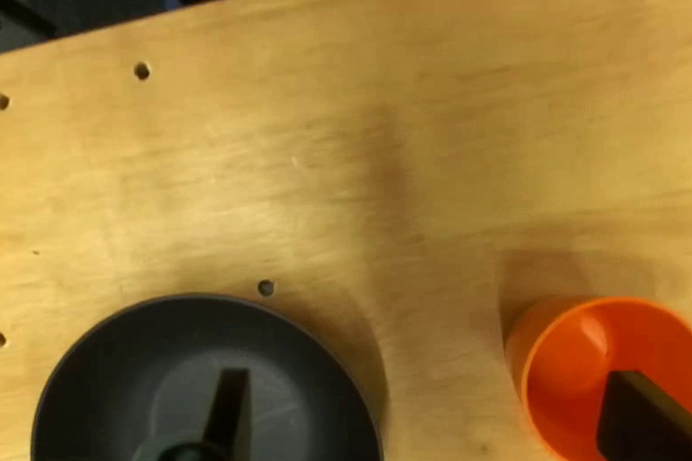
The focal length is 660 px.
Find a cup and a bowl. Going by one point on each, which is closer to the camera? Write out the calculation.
Cup: at (662, 348), depth ≈ 30.4 cm
Bowl: at (323, 400), depth ≈ 35.4 cm
Depths: 30.4 < 35.4
Closer: cup
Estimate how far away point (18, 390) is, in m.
0.39
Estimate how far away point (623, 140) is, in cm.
33.7
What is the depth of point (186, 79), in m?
0.35
